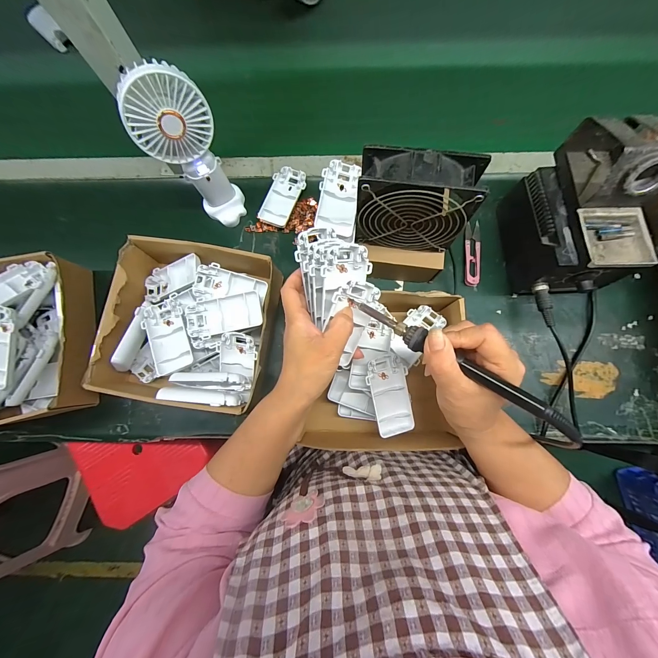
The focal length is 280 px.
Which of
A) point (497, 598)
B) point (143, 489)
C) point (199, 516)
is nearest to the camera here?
point (497, 598)

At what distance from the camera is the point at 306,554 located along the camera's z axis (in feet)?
0.709

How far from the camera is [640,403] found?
37.6 cm

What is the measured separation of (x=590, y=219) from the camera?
31.5cm

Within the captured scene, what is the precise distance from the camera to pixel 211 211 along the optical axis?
433mm

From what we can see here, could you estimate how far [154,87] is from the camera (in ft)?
0.890

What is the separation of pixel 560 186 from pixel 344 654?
1.601ft

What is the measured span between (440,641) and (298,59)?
2.909 ft

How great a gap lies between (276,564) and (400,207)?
0.336 meters

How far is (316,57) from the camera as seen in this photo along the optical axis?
0.607 metres

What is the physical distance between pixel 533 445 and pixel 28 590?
5.546ft

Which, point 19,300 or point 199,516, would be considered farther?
point 19,300

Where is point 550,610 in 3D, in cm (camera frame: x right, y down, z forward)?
(14.2, 18.1, 18.0)

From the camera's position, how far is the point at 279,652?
0.166 m

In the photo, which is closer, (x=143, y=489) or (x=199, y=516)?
(x=199, y=516)

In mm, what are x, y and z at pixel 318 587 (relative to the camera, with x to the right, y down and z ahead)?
(-7, 178, 192)

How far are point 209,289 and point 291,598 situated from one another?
0.323 m

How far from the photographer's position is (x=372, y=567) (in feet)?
0.691

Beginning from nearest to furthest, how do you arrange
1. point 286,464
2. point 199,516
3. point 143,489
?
point 199,516 → point 286,464 → point 143,489

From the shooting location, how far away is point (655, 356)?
388mm

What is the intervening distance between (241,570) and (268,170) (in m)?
0.502

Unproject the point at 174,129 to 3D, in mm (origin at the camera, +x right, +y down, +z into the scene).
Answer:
(-168, -217, 304)

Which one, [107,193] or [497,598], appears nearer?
[497,598]
